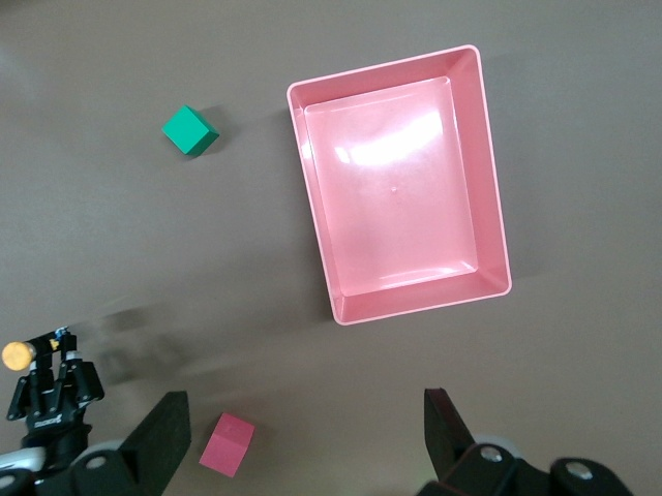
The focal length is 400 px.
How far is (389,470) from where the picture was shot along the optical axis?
27.41 inches

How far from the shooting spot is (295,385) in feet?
2.212

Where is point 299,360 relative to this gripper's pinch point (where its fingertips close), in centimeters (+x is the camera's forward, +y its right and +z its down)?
(50.3, -4.6, 12.4)

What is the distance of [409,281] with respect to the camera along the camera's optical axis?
0.636m

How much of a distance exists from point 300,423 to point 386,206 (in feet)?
1.303

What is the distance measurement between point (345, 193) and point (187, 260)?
27.6 centimetres

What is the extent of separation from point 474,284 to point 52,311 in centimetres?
68.4

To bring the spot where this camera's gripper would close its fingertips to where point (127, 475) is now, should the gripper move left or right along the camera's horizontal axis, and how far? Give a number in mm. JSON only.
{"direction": "left", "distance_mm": 40}

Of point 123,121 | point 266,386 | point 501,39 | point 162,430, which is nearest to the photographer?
point 162,430

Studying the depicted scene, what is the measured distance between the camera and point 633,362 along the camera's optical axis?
0.648 metres

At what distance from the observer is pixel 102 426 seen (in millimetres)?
698

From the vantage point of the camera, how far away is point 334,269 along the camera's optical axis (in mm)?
622

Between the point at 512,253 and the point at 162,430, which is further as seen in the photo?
the point at 512,253

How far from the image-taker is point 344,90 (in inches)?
21.86

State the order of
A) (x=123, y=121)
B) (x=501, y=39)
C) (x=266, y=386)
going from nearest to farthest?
(x=501, y=39), (x=123, y=121), (x=266, y=386)

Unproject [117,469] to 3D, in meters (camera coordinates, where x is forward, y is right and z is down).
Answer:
(0.100, -0.055, 0.056)

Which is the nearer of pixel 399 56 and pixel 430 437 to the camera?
pixel 430 437

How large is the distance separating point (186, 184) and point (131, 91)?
0.159 meters

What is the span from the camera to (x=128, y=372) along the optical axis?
0.680 meters

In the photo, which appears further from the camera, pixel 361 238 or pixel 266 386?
pixel 266 386

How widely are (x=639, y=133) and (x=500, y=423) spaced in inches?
19.88

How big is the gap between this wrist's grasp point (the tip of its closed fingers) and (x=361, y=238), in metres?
0.473

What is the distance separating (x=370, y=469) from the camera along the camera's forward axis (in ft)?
2.286

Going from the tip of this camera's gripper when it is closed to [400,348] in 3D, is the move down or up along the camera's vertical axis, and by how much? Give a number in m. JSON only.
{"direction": "down", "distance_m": 0.103}

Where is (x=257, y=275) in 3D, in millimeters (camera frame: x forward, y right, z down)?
(644, -123, 41)

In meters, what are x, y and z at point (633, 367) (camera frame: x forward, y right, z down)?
(0.650, 0.492, 0.193)

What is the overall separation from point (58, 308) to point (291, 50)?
0.564 meters
